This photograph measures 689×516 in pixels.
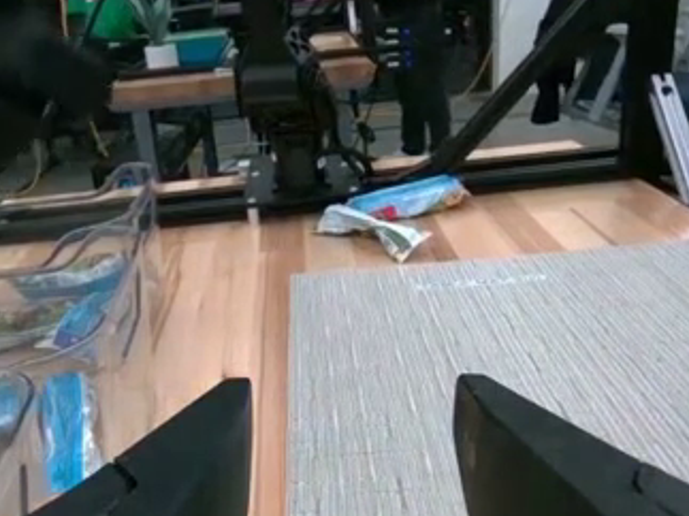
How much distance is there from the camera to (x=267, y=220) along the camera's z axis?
733mm

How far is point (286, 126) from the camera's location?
2.365 ft

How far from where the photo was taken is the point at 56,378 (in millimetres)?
415

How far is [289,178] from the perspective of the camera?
743 millimetres

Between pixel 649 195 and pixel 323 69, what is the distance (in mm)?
356

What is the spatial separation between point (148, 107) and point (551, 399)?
5.793 feet

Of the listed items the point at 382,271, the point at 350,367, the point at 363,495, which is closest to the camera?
the point at 363,495

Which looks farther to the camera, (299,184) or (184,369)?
(299,184)

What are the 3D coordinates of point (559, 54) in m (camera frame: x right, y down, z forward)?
(0.218, -0.206, 0.728)

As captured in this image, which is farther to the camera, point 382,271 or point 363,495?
point 382,271

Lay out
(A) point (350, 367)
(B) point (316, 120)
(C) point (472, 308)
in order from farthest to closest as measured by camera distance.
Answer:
(B) point (316, 120) → (C) point (472, 308) → (A) point (350, 367)

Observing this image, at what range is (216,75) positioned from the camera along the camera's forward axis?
1.952 m

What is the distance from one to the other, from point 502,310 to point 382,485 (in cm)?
20.3

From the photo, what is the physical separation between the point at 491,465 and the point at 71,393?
36.4 cm

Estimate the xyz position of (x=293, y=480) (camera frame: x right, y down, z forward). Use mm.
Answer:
(-27, 114, 348)

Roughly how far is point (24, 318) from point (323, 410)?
0.288 m

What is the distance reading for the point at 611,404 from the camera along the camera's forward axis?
391 mm

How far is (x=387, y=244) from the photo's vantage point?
2.056 ft

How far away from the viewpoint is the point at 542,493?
0.249 feet

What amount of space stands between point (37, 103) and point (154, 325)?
23.9 centimetres

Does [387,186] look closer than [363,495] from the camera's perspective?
No

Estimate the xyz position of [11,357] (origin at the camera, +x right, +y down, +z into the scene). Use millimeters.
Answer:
(-248, 74, 494)

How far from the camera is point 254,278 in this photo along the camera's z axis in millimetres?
594
